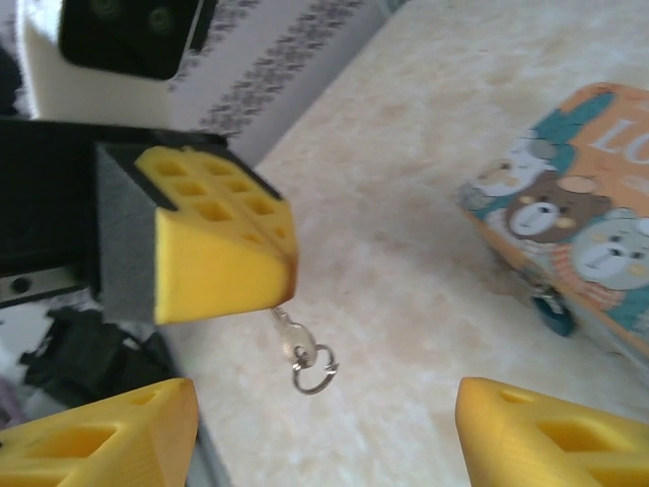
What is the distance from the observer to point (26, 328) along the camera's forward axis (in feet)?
1.245

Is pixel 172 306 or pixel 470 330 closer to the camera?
pixel 172 306

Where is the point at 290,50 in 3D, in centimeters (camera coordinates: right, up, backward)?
(-6.4, 37.2, -74.7)

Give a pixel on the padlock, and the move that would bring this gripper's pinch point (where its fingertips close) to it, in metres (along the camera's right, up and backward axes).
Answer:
(553, 309), offset (0.142, -0.003, -0.154)

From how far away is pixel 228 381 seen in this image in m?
0.423

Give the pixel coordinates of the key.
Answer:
(287, 330)

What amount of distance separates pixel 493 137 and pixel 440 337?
221mm

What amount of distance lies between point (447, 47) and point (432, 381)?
1.575ft

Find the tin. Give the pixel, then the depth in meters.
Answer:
(568, 218), 0.227 meters

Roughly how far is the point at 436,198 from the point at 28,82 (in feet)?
1.130

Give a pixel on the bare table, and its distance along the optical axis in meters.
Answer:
(406,223), 0.407 meters

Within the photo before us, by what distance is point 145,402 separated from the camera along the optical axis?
0.079 metres

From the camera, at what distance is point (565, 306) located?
239mm

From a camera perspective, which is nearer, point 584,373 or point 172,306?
point 172,306

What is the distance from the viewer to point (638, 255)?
19.5 centimetres

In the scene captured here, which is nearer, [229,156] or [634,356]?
[229,156]

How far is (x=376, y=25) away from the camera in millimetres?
819

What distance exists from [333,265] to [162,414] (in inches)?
14.28

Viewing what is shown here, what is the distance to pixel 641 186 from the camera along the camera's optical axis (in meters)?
0.213

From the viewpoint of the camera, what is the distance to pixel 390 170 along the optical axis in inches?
18.63

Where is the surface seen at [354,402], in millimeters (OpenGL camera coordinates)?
(24, -125, -323)
